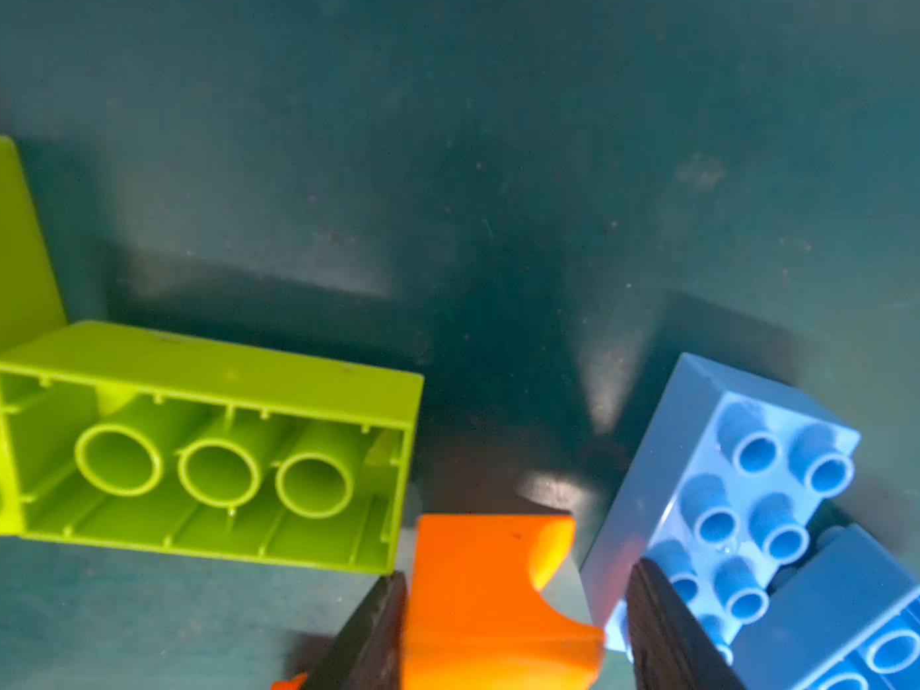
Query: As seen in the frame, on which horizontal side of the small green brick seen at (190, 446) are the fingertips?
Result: right
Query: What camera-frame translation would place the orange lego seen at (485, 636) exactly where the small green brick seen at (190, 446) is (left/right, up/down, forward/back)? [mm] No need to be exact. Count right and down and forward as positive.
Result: [-50, -32, -3]
